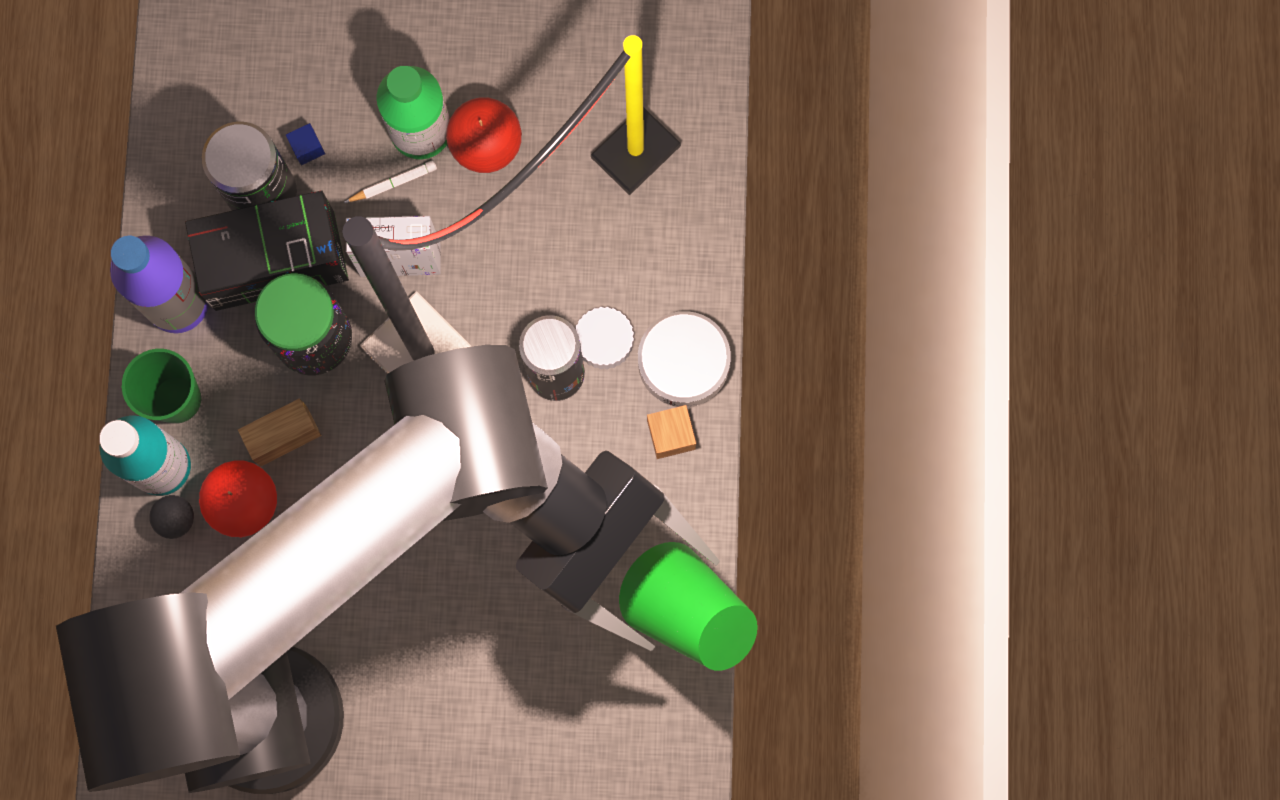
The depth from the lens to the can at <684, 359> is 1.94 metres.
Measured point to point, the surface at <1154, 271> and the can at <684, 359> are 1.20 metres apart.
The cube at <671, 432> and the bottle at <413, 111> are 0.37 metres apart.
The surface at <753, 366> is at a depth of 2.91 metres.
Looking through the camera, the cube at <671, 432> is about 1.93 metres away.
